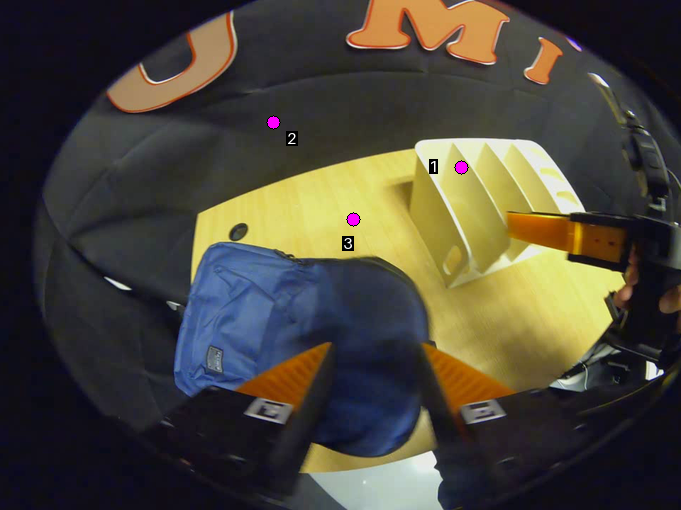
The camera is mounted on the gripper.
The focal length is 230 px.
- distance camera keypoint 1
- 36.1 cm
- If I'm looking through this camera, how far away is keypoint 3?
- 51.3 cm
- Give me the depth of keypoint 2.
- 39.3 cm
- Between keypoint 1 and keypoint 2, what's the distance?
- 40.0 cm
